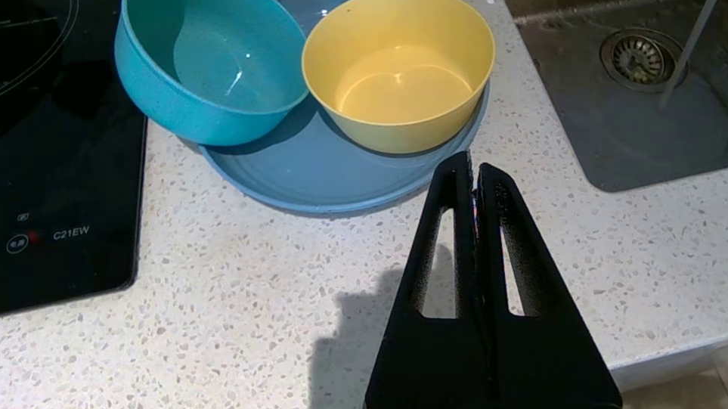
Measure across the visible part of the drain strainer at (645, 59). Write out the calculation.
Actual size ≈ 9.1 cm
Endpoints: (602, 42), (672, 71)
Apparent size = sqrt((672 - 602)^2 + (71 - 42)^2) = 76 px
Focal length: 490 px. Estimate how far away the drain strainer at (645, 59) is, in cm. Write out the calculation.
Depth = focal length * actual size / apparent size = 490 * 9.1 / 76 = 58.7 cm
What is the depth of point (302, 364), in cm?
26.7
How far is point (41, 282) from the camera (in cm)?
28.8
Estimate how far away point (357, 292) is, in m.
0.285
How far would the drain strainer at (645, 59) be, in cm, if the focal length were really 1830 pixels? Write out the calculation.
Depth = focal length * actual size / apparent size = 1830 * 9.1 / 76 = 219.1 cm
